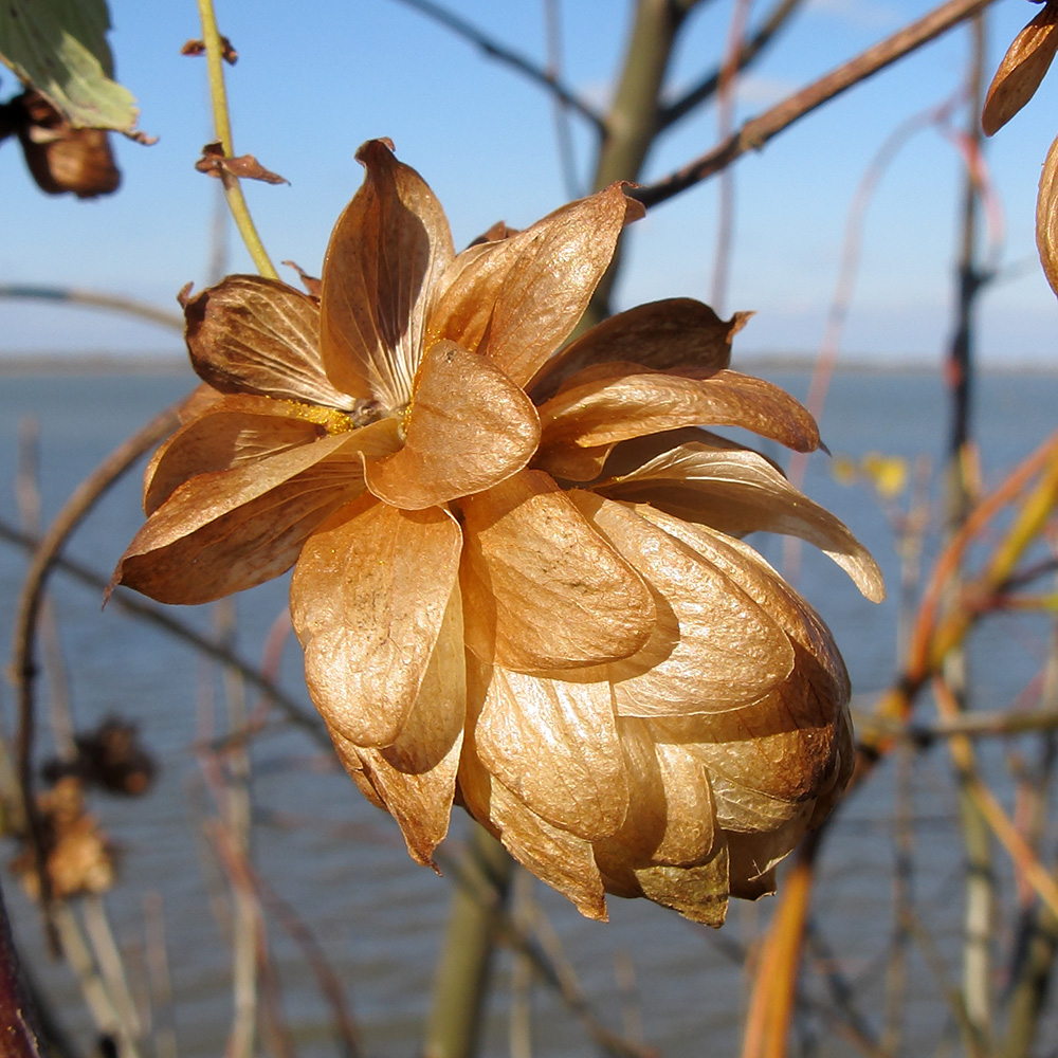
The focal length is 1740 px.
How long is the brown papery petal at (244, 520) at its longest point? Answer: 15 millimeters
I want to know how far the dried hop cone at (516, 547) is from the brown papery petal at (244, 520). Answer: 14 millimeters
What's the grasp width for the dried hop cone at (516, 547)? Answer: 37 millimeters
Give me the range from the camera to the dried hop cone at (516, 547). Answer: 80 millimeters
